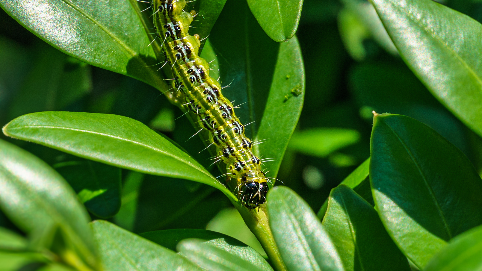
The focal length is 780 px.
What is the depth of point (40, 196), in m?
0.064
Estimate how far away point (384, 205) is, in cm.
7.2
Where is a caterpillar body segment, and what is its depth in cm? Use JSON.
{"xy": [203, 84], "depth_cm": 9.1}
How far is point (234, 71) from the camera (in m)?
0.090
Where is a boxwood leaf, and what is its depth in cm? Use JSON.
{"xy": [111, 143], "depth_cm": 7.1}
